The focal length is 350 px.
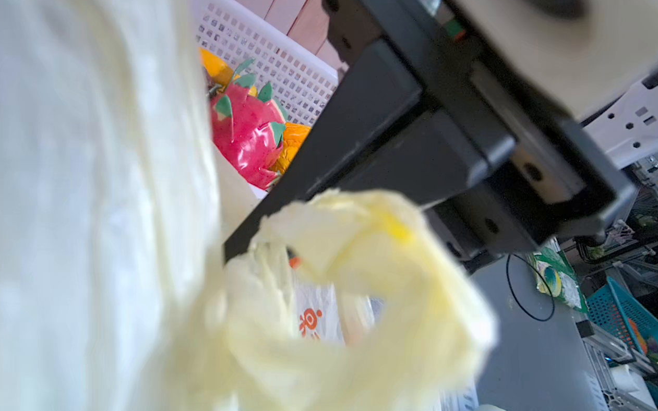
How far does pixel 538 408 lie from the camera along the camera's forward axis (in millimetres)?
572

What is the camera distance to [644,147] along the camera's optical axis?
1.166ft

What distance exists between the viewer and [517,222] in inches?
4.37

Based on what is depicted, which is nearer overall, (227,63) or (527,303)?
(227,63)

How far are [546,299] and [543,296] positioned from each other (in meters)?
0.012

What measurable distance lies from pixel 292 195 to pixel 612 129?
40.4cm

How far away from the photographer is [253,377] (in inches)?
3.08

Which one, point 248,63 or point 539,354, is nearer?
point 248,63

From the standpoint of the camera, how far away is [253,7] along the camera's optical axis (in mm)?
630

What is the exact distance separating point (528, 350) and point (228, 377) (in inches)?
27.07

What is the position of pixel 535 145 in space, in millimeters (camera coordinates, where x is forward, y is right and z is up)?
(97, 55, 16)

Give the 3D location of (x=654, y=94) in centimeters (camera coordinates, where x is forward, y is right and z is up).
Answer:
(34.2, 30.7, 10.0)

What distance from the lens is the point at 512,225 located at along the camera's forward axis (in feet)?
0.370

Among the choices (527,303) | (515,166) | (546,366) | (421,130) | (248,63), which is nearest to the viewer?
(421,130)

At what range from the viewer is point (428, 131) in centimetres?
9.1

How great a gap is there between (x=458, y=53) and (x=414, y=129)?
0.024 metres

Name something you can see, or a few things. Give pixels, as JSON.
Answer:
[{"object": "held handle", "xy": [361, 245]}, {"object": "free handle", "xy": [434, 319]}]

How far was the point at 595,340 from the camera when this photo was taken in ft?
2.590
